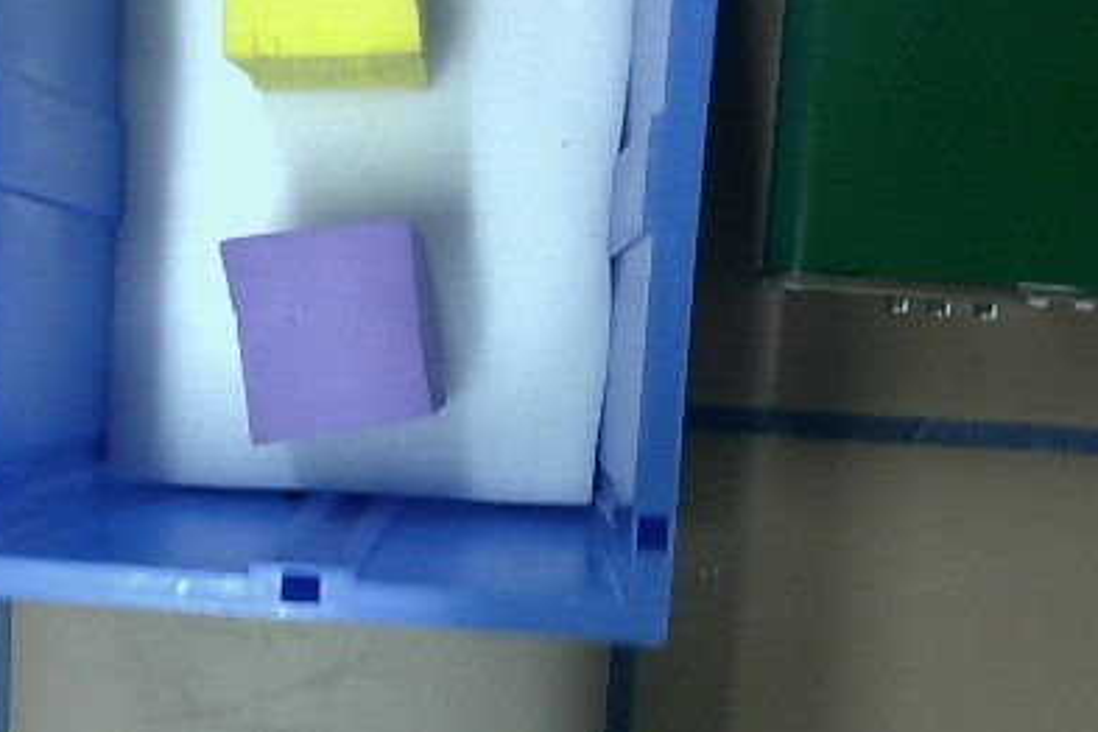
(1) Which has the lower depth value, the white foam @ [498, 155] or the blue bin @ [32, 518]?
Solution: the blue bin
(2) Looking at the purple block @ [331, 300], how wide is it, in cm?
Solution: 5.1 cm
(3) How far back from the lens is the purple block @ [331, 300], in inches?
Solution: 13.9 in
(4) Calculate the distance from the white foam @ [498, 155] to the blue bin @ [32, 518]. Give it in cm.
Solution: 17.6 cm
